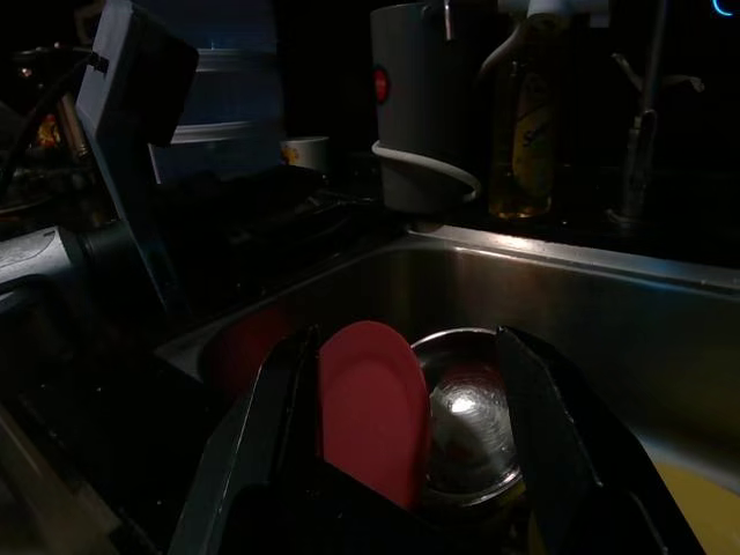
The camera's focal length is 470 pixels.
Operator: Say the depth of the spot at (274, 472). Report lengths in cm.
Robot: 6.7cm, roughly.
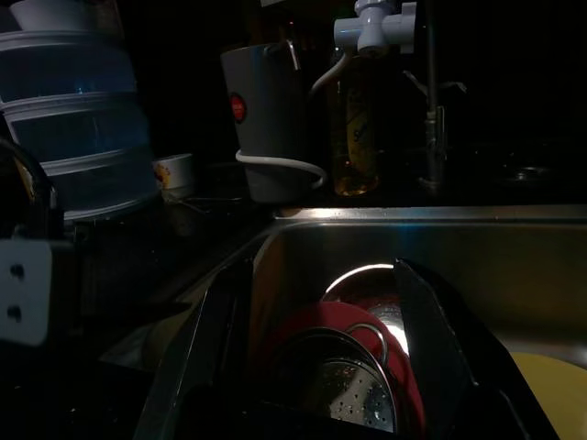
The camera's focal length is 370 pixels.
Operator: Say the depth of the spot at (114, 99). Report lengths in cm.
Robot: 65.2cm, roughly.
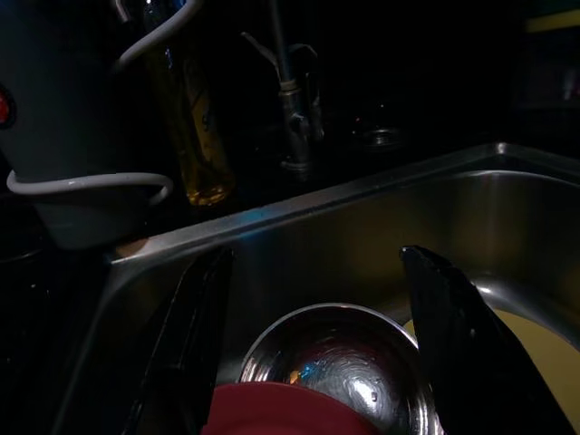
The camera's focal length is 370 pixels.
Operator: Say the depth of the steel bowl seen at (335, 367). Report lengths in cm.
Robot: 33.7cm, roughly.
